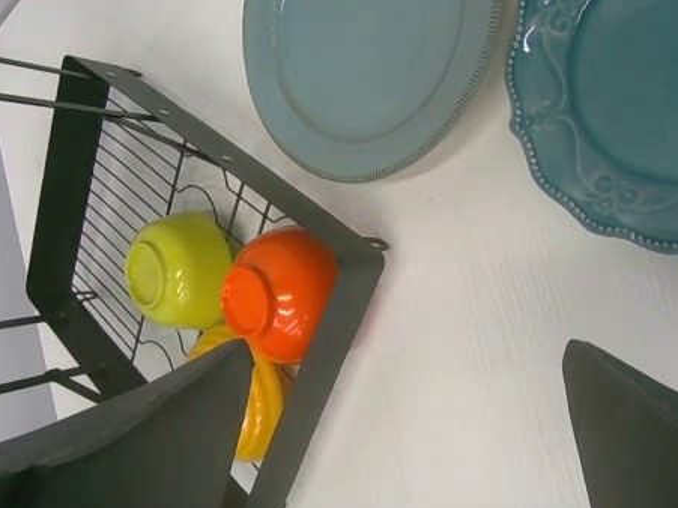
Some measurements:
Report the distance the grey-blue plate at x=370, y=23 lies ahead of the fingertips along the gripper's heading. Measure in centimetres. Answer: In the gripper's forward direction, the gap from the tips to the grey-blue plate at x=370, y=23 measures 31.2 centimeters.
does the gripper need to shift left to line up with the grey-blue plate at x=370, y=23 Answer: Yes.
